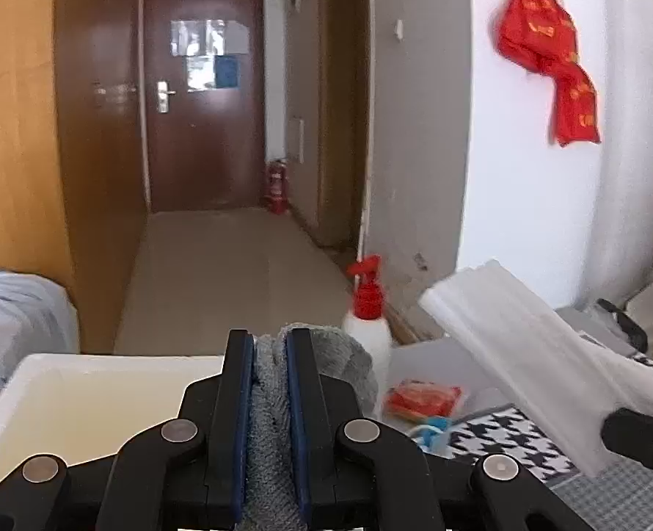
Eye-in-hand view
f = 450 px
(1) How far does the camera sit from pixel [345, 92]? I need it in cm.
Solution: about 265.9 cm
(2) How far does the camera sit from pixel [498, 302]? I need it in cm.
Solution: about 19.1 cm
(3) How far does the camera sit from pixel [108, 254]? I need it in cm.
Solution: about 185.4 cm
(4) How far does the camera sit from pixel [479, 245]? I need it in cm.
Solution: about 151.9 cm
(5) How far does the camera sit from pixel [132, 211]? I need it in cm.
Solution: about 260.5 cm
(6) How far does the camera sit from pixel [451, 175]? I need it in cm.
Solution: about 148.5 cm
